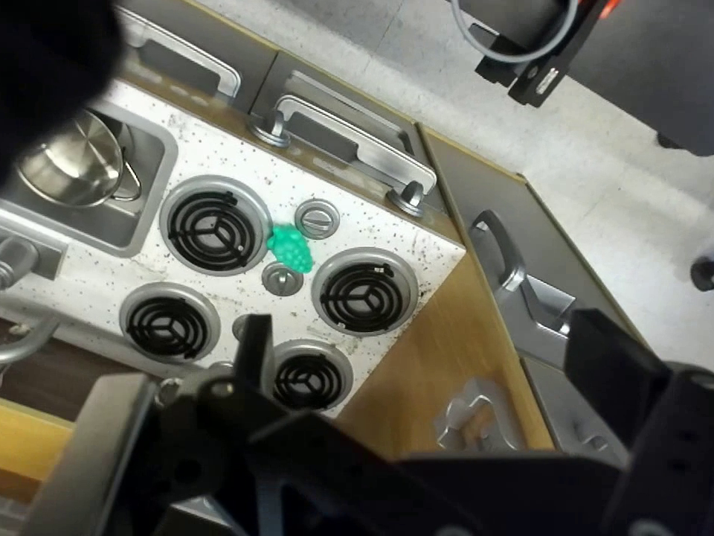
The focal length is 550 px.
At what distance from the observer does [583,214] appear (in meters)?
1.282

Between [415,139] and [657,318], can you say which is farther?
[657,318]

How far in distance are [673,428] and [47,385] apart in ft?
2.429

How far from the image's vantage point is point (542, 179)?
1.230 m

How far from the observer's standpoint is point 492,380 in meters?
0.529

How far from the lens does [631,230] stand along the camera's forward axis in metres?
1.310

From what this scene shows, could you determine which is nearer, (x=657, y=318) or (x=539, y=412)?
(x=539, y=412)

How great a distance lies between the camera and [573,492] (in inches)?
3.36

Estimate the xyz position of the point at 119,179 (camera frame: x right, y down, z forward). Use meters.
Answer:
(-0.273, -0.102, 0.615)

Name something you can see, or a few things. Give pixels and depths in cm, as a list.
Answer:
- green toy (291, 249): 62.2 cm
- burner (214, 234): 64.6 cm
- wooden side panel (439, 342): 64.6 cm

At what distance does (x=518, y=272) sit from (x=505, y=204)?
0.343 m

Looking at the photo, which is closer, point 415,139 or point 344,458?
point 344,458

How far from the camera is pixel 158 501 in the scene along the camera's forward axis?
0.094m

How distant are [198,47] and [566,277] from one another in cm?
59.6

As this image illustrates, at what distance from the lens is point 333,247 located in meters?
0.660

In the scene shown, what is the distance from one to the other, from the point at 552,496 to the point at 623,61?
0.425 m

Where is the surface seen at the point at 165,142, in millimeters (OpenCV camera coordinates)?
(-209, -137, 585)

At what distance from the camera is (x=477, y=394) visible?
0.513m
